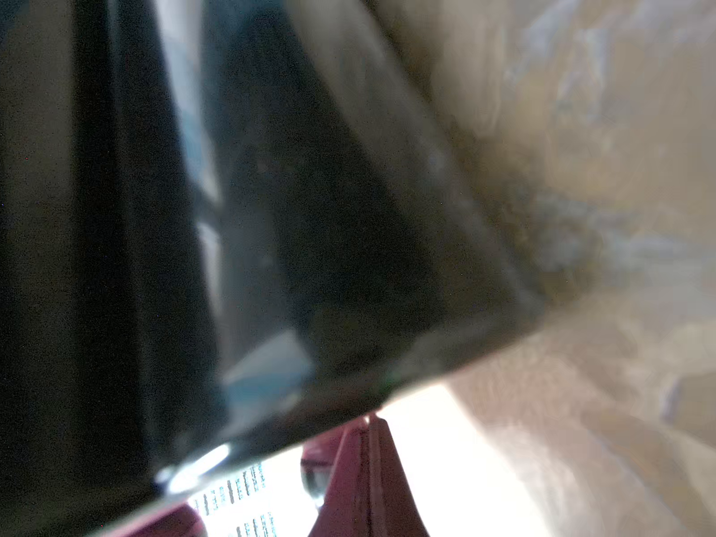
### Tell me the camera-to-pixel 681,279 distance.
Pixel 681,279 sits 3.9 centimeters from the camera.

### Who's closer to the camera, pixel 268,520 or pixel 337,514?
In the depth comparison of pixel 268,520 and pixel 337,514, the closer one is pixel 337,514.

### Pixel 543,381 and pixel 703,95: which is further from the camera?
Measured from the camera, the farther of pixel 543,381 and pixel 703,95 is pixel 543,381.

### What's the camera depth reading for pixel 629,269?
Pixel 629,269 sits 4.4 centimeters from the camera.

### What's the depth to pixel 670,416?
From the lens, pixel 670,416 is about 4.3 centimeters away.

